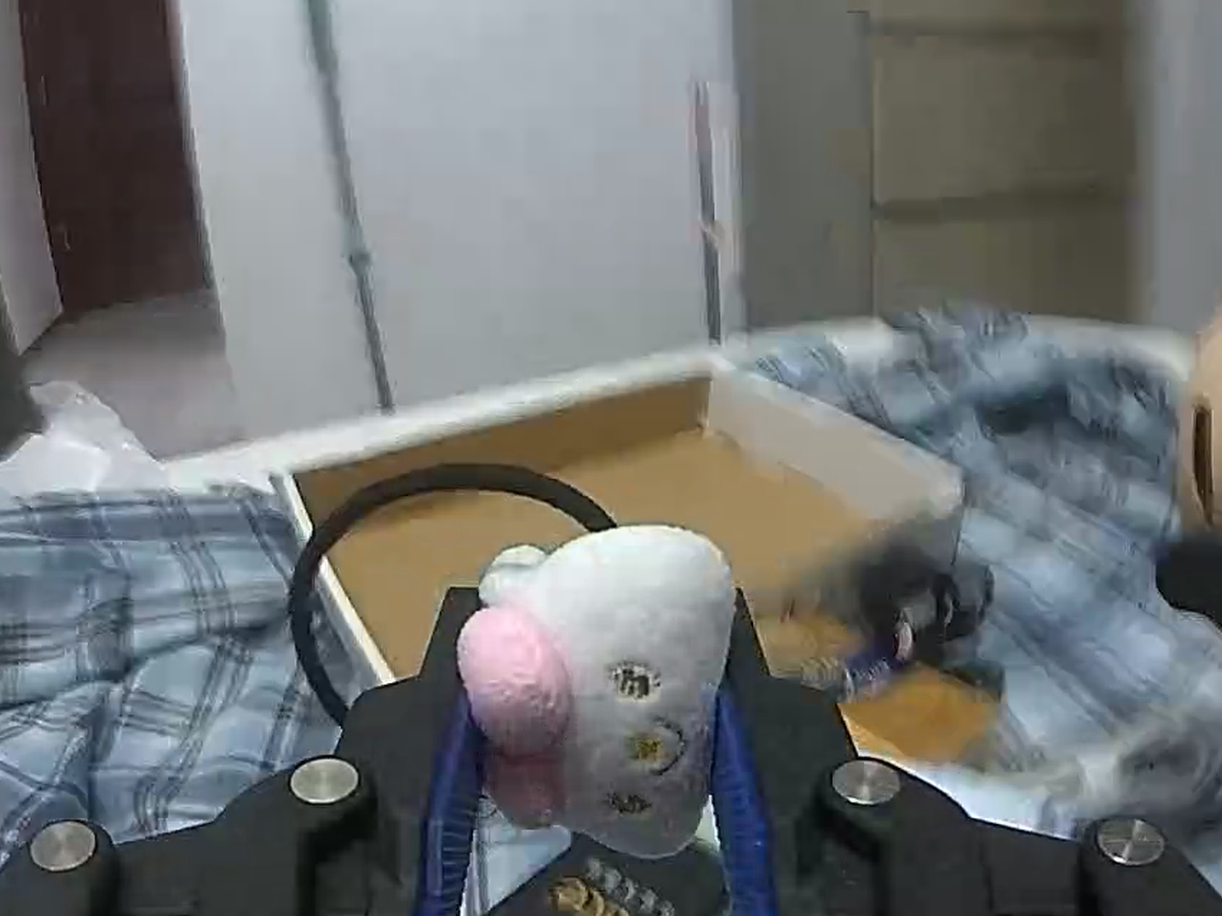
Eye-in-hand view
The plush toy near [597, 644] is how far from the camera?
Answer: 9.9 cm.
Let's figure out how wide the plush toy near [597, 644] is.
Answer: 3.0 cm.
